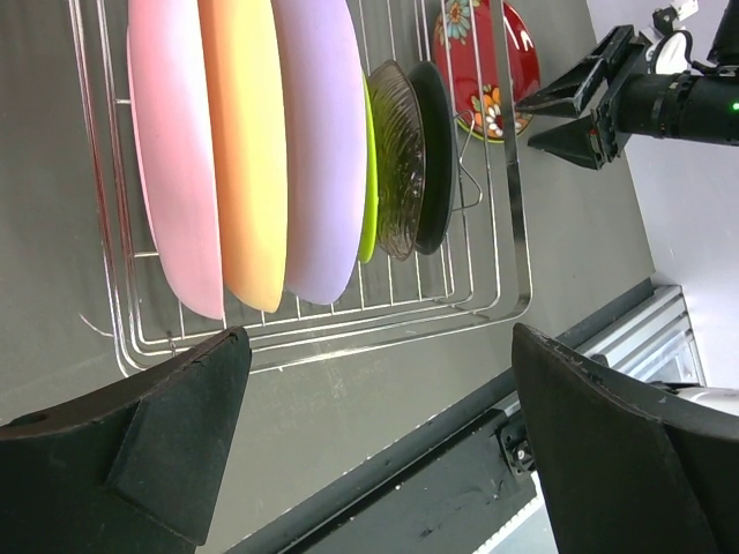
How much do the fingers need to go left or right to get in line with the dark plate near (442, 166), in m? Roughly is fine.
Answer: 0.04m right
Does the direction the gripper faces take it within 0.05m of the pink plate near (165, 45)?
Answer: no
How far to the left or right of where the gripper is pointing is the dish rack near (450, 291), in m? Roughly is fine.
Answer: 0.08m right
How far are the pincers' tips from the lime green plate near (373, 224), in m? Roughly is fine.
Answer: 0.15m
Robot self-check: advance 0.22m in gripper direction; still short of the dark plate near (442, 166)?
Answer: no
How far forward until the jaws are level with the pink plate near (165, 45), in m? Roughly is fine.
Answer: 0.09m
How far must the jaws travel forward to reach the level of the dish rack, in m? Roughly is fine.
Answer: 0.22m
